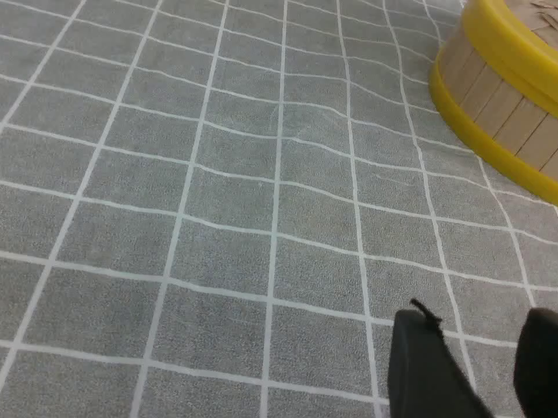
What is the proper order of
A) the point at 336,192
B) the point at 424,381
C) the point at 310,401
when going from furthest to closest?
the point at 336,192, the point at 310,401, the point at 424,381

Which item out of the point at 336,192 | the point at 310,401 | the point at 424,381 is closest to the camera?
the point at 424,381

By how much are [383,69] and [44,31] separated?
24.9cm

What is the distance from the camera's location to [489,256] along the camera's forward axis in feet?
1.015

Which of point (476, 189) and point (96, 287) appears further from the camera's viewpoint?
point (476, 189)

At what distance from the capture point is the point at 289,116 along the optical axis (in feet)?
1.143

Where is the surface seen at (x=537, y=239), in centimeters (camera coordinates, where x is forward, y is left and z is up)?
(33.2, -16.1, -1.9)

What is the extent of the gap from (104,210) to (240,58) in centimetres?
17.9

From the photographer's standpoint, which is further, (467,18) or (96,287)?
(467,18)

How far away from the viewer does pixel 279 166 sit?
12.27 inches

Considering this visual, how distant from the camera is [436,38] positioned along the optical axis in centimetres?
48.8

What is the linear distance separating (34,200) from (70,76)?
10.4 cm

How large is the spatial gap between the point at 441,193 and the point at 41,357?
0.247 metres

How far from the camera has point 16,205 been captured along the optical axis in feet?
0.793

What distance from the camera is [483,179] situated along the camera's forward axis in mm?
359

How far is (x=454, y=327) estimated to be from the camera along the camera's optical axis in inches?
10.46

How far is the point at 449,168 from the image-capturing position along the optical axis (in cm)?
35.7

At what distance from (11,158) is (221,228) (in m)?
0.109

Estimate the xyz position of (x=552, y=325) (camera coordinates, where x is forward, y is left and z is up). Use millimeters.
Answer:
(106, -54, -23)

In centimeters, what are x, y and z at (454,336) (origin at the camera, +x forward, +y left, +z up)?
(26.2, -8.7, -6.3)

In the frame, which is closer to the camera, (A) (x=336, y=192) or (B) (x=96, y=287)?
(B) (x=96, y=287)

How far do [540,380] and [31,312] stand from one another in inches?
7.20

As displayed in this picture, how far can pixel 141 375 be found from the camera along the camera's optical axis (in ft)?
0.668
